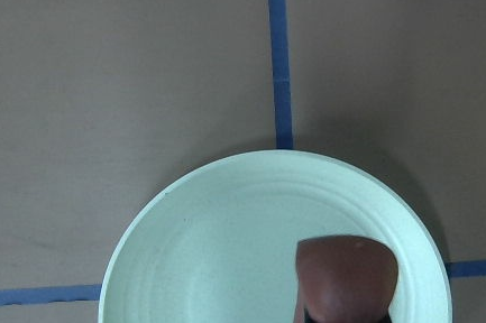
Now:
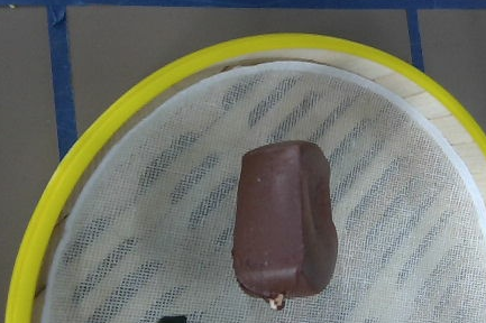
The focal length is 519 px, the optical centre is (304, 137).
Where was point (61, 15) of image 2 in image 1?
out of view
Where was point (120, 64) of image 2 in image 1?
out of view
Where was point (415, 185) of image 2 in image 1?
out of view
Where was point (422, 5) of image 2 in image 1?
out of view
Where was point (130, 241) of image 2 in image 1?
out of view
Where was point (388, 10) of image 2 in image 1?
out of view
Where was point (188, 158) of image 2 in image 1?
out of view
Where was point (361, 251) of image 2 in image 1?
out of view
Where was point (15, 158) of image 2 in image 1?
out of view
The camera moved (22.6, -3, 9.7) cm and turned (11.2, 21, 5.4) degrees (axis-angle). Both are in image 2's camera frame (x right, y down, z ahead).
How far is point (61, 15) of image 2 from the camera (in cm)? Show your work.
In image 1: out of view, so can't triangulate
Depth ≈ 28.9 cm
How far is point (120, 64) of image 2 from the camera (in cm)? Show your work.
In image 1: out of view, so can't triangulate
Depth ≈ 30.0 cm
